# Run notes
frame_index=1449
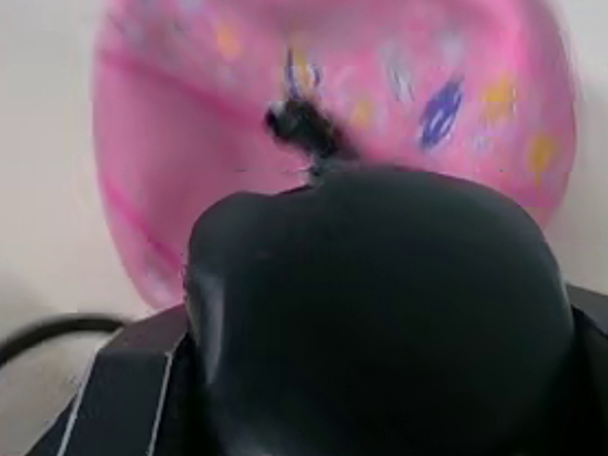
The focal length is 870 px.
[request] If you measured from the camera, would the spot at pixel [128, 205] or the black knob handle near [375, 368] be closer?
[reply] black knob handle near [375, 368]
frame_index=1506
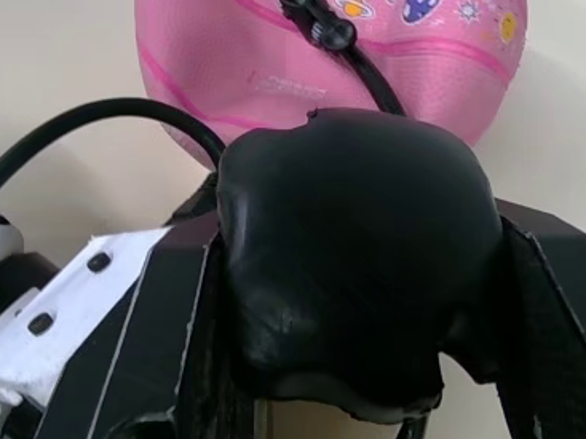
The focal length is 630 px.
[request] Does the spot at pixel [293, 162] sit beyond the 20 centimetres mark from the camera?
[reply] No
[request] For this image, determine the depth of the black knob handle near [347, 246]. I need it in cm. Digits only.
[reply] 7
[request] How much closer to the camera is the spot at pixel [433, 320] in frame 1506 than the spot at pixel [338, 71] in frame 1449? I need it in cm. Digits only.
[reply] 24
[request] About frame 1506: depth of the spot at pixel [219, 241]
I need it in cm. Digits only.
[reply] 8
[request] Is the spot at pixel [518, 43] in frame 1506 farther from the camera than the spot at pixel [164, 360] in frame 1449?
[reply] Yes
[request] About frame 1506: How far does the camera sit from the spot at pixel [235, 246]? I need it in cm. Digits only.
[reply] 7
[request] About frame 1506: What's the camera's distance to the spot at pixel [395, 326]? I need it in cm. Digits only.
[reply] 7
